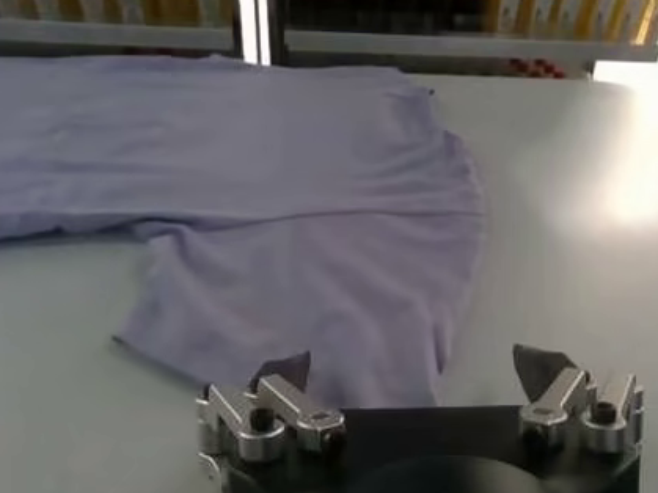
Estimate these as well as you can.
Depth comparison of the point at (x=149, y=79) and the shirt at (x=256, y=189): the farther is the point at (x=149, y=79).
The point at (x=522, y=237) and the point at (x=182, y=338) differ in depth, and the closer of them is the point at (x=182, y=338).
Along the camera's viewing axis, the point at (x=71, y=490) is 19.1cm out.
